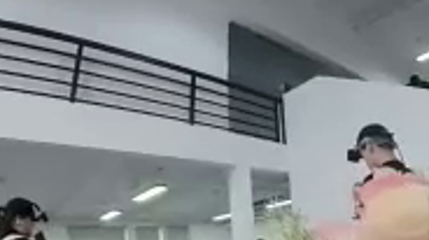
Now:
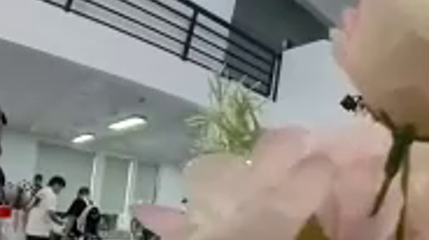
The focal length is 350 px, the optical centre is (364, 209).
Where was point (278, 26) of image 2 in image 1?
[273, 73]
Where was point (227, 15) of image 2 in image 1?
[223, 73]
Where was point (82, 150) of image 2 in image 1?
[112, 226]
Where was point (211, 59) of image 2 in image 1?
[216, 118]
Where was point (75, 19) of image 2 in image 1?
[82, 107]
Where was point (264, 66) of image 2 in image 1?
[268, 113]
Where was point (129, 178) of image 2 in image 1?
out of view
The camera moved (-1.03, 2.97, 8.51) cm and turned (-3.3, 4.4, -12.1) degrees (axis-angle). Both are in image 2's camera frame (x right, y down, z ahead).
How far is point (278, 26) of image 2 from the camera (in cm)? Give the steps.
Same point in image 1: (273, 73)
Lens distortion: too large to triangulate
Depth ~ 531.3 cm
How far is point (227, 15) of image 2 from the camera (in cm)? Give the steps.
Same point in image 1: (223, 73)
Lens distortion: too large to triangulate
Depth ~ 448.4 cm
